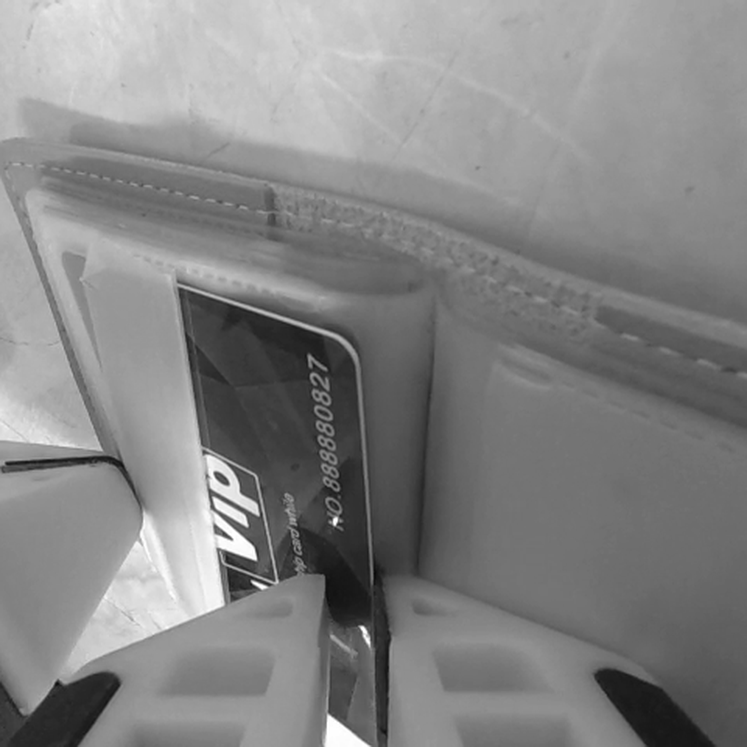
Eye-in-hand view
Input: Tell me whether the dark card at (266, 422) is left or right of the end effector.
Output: left
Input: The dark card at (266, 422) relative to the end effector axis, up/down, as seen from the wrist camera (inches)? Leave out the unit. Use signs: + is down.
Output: -1.2
